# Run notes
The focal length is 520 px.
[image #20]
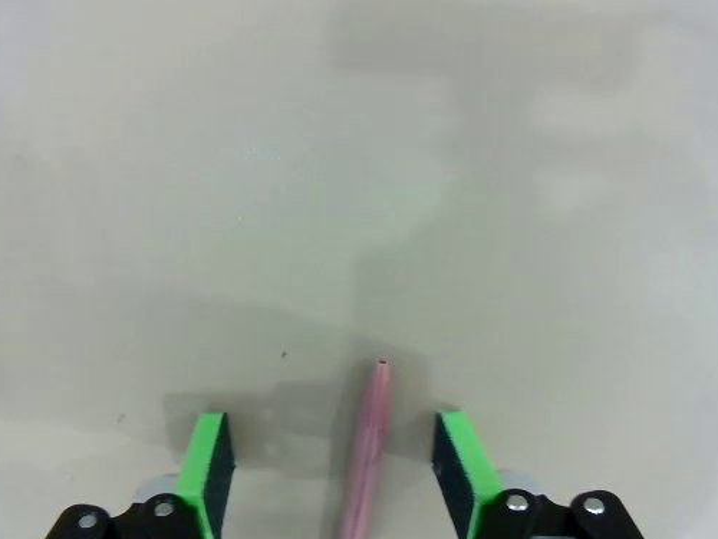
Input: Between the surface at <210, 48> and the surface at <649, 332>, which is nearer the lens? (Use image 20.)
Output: Looks like the surface at <210, 48>.
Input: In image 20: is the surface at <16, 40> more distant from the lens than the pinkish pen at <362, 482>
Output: no
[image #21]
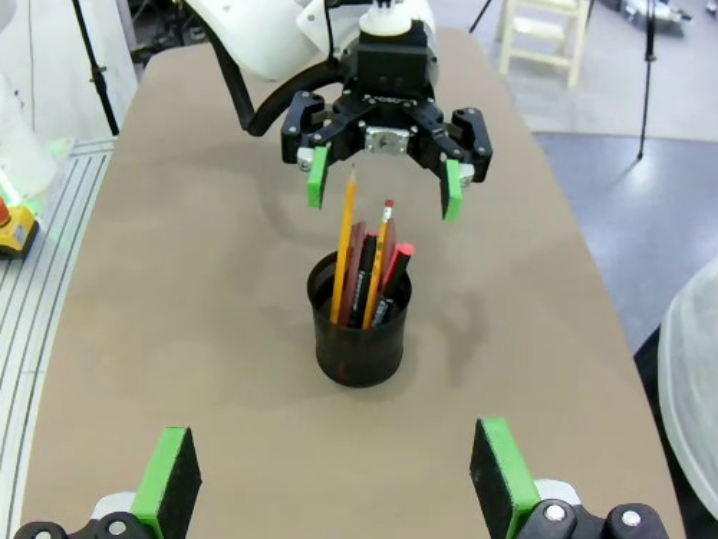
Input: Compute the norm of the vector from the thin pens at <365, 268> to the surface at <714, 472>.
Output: About 470 mm.
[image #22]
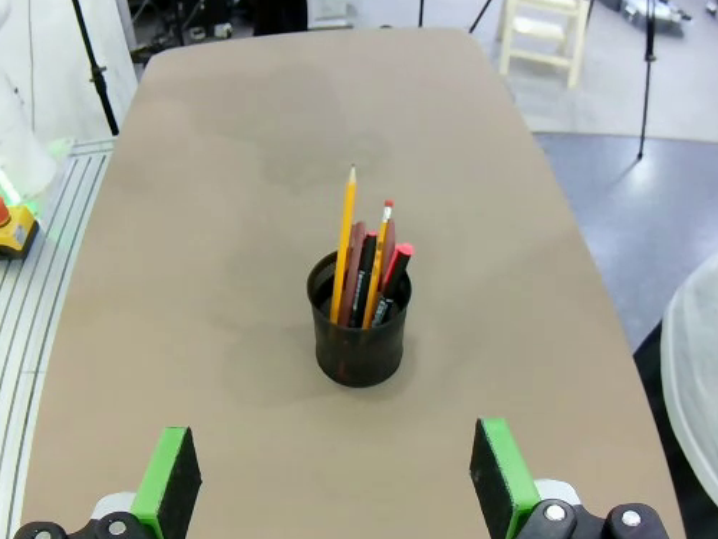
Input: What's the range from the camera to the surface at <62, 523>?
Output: Depth: 366 mm.
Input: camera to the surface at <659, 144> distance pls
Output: Looks like 2332 mm.
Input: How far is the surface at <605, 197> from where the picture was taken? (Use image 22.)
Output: Roughly 2054 mm from the viewpoint.
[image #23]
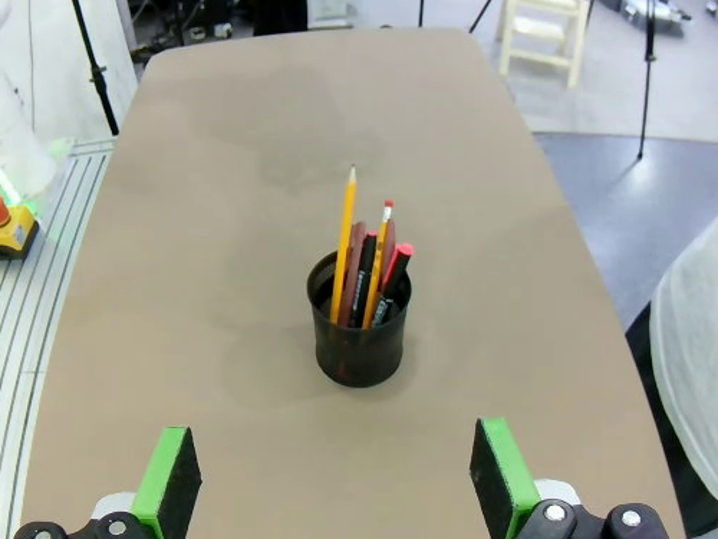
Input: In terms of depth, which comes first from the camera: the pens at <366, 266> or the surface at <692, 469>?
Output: The pens at <366, 266> is nearer.
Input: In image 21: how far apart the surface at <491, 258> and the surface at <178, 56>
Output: My estimate is 678 mm.
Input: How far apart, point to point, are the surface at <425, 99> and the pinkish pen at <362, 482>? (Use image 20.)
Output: 112 mm or so.
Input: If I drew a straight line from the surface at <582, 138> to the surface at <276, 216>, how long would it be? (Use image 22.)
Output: My estimate is 2162 mm.
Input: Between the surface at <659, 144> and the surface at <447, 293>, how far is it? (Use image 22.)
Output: Just about 2421 mm.
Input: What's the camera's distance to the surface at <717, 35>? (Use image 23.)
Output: The camera is 3511 mm from the surface at <717, 35>.
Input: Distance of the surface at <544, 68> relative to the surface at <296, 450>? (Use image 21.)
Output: The distance is about 2900 mm.
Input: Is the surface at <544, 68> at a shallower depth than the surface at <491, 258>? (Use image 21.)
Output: no
